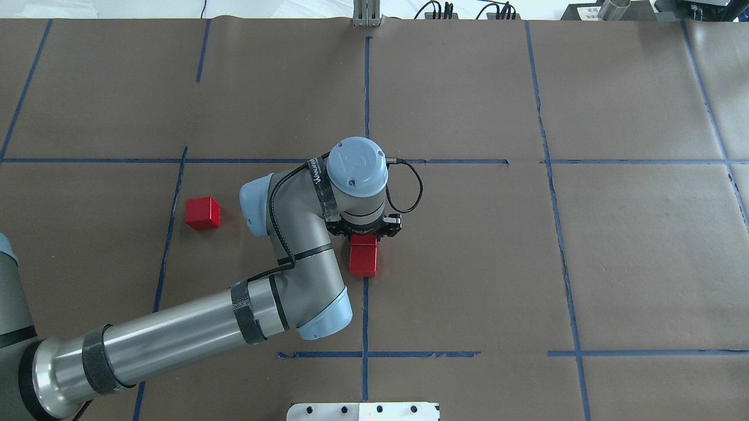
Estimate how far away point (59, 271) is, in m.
0.81
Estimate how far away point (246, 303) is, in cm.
49.8
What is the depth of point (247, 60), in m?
0.99
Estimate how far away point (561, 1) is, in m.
1.20
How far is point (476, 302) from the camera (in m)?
0.79
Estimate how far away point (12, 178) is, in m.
0.87
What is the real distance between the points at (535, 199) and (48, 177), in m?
1.04
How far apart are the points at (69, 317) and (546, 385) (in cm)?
89.0
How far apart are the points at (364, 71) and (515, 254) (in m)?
0.55
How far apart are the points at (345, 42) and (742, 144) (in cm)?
94.8
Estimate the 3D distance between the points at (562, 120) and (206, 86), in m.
0.83
